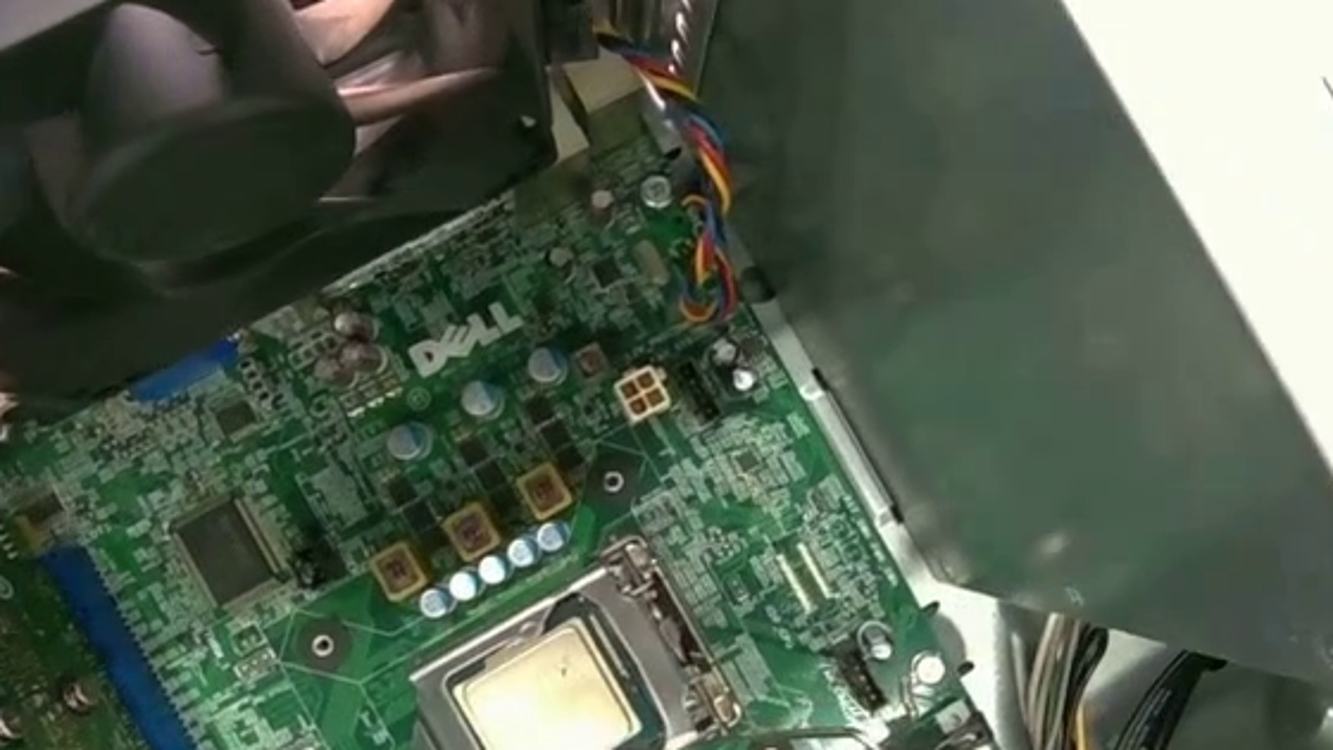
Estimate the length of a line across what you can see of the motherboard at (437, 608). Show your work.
Actual size ≈ 16.2 cm
Edges: (158, 749), (813, 419)
Size in pixels = √((813 − 158)² + (749 − 419)²) = 733 px
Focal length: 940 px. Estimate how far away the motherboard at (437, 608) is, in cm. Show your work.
Depth = focal length × actual size ÷ size in pixels = 940 × 16.2 ÷ 733 = 20.8 cm
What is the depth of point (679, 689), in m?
0.218
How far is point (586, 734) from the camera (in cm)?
21.3
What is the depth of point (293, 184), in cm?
13.1
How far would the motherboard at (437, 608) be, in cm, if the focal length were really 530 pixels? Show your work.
Depth = focal length × actual size ÷ size in pixels = 530 × 16.2 ÷ 733 = 11.7 cm
